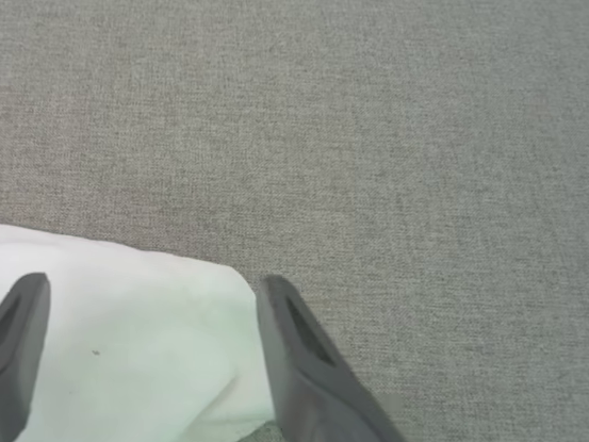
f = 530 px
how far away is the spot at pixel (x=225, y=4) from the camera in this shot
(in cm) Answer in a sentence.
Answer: In camera coordinates, the spot at pixel (x=225, y=4) has a depth of 24.8 cm.
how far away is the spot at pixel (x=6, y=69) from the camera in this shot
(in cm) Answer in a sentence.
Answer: In camera coordinates, the spot at pixel (x=6, y=69) has a depth of 20.0 cm.
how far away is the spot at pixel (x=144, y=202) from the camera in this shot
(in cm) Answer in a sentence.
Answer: In camera coordinates, the spot at pixel (x=144, y=202) has a depth of 19.1 cm.
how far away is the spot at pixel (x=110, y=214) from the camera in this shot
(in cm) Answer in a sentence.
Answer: In camera coordinates, the spot at pixel (x=110, y=214) has a depth of 18.6 cm.
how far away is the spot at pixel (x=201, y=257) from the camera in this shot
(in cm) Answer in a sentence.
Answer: In camera coordinates, the spot at pixel (x=201, y=257) has a depth of 18.9 cm.
